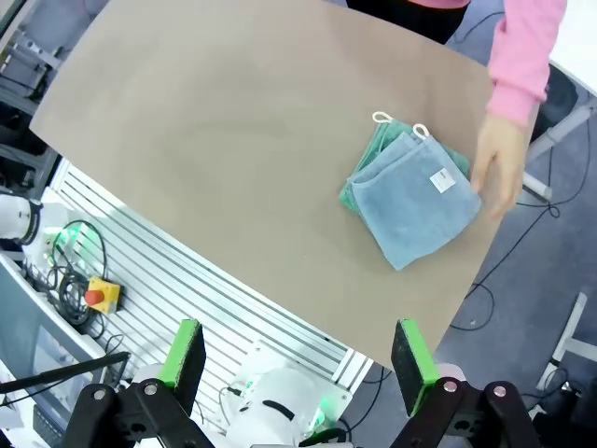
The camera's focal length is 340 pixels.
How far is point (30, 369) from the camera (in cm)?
75.2
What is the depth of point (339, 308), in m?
0.554
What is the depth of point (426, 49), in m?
0.579
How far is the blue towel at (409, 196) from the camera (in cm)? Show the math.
Actual size: about 17.7 cm
Endpoints: (379, 156), (445, 243)
Apparent size = sqrt((445 - 379)^2 + (243 - 156)^2) = 109 px
Depth = focal length * actual size / apparent size = 340 * 17.7 / 109 = 55.2 cm
